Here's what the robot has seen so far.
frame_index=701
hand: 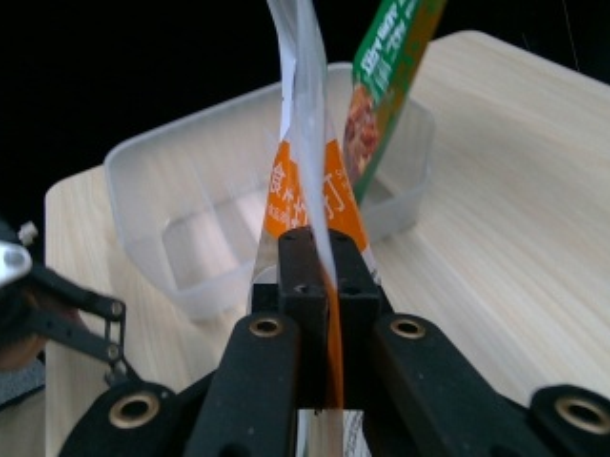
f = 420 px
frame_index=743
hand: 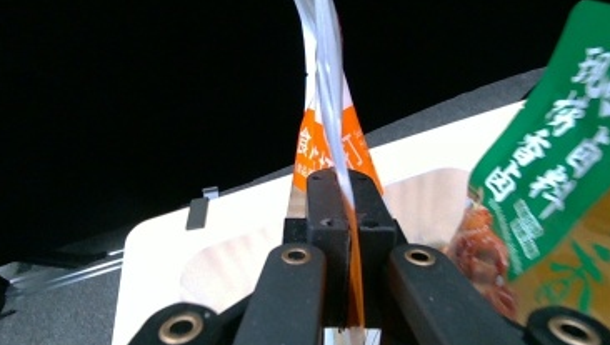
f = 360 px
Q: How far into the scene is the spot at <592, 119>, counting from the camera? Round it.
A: ~7 inches.
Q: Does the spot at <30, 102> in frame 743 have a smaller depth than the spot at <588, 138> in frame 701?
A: No.
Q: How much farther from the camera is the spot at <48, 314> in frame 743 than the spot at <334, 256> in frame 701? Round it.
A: 40 inches.
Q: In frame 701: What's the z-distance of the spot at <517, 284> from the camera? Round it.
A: ~12 inches.
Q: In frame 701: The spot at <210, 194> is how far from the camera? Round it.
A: ~16 inches.
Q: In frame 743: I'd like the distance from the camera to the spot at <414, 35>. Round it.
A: ~37 inches.
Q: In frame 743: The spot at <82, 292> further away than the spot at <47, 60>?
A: Yes.
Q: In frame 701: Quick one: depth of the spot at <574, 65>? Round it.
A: ~51 inches.
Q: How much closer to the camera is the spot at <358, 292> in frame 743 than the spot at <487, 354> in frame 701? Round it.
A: 8 inches.
